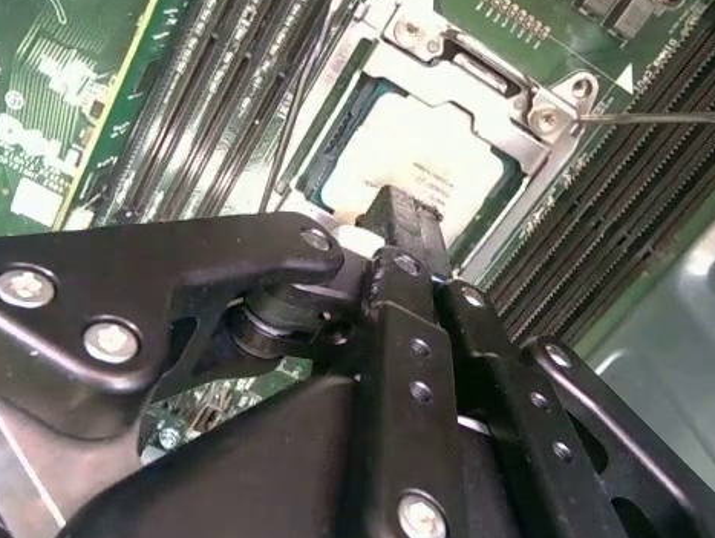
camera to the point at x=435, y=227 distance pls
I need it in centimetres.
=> About 16 cm.
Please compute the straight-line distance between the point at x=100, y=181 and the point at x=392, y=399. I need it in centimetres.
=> About 13 cm.
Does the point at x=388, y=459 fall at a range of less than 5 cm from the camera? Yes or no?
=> No.
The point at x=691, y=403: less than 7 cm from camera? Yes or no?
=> No.
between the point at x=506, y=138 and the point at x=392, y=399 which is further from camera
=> The point at x=506, y=138.
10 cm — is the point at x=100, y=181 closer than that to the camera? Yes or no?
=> No.
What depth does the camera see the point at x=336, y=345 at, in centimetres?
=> About 11 cm.
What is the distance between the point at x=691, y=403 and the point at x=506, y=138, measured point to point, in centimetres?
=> About 9 cm.
